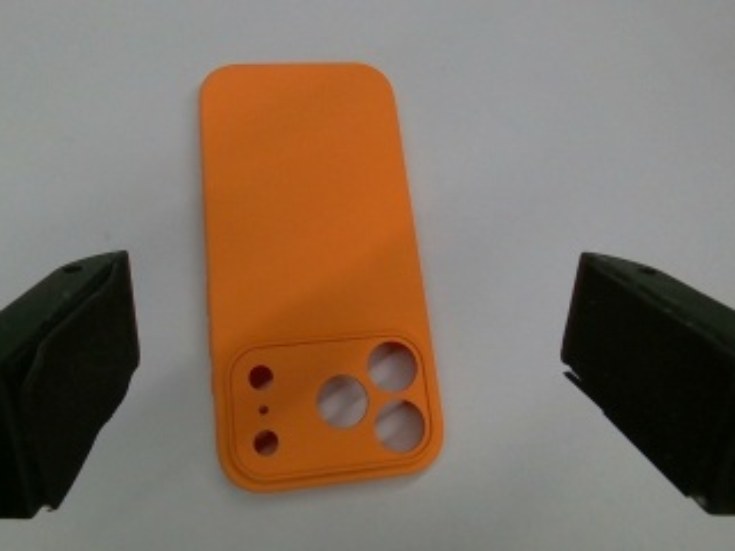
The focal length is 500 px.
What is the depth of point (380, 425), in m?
0.166
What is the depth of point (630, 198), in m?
0.210
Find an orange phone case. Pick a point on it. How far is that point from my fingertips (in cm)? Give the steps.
Where the fingertips would meet: at (363, 284), depth ≈ 11.2 cm
Orange phone case: at (318, 304), depth ≈ 17.1 cm
Forward = object depth - fingertip depth = 17.1 - 11.2 = 5.9 cm
Right of the fingertips ≈ -1.0 cm
Down from the fingertips ≈ 0.8 cm
Straight-line distance = √(forward² + right² + down²) = √(5.9² + (-1.0)² + 0.8²) = 6.0 cm
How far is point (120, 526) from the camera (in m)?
0.159
